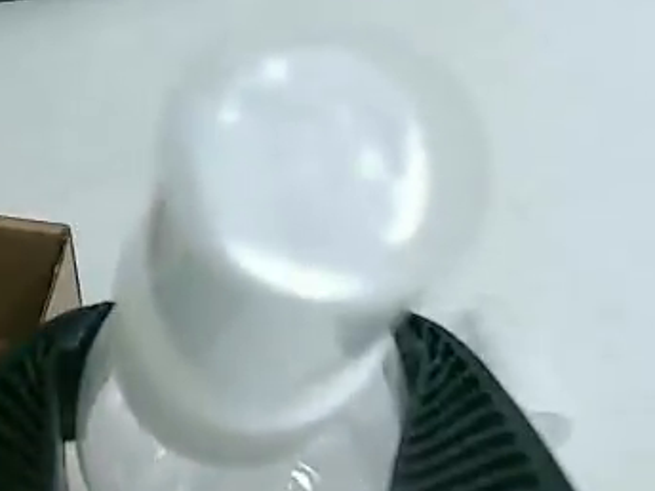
point (x=138, y=4) depth from viewpoint ... 400 mm
distance camera to point (x=174, y=12) ... 397 mm
Euclidean point (x=543, y=311)–point (x=141, y=208) ... 146 mm
point (x=6, y=303) farther than point (x=90, y=396) by ... 133 mm
distant one of point (x=505, y=455), point (x=543, y=311) ... point (x=543, y=311)
Euclidean point (x=138, y=4)–point (x=90, y=396) ... 318 mm
camera-to-point (x=141, y=208) distance ... 315 mm
